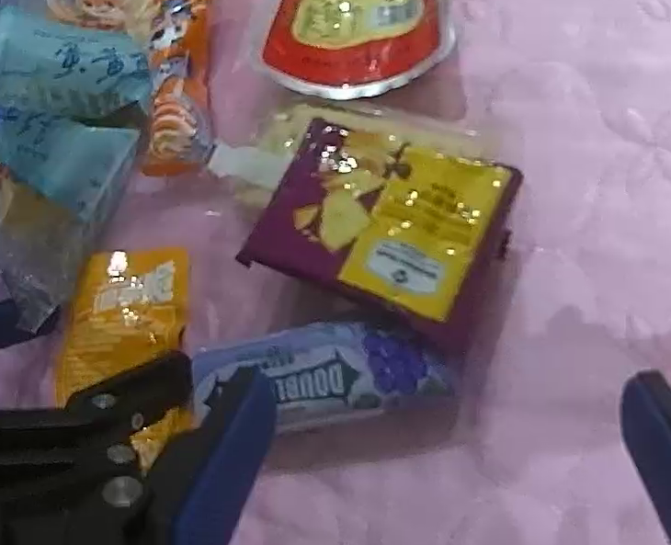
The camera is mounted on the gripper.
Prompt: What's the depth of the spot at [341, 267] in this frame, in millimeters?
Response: 155 mm

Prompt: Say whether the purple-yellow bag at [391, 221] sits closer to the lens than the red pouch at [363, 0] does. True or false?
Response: true

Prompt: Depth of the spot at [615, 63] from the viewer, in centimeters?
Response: 16.7 cm

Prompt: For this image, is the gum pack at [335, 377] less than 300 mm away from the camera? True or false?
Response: true

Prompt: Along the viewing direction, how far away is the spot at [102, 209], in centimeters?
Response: 21.6 cm

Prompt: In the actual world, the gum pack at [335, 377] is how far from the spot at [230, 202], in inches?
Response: 3.3 in

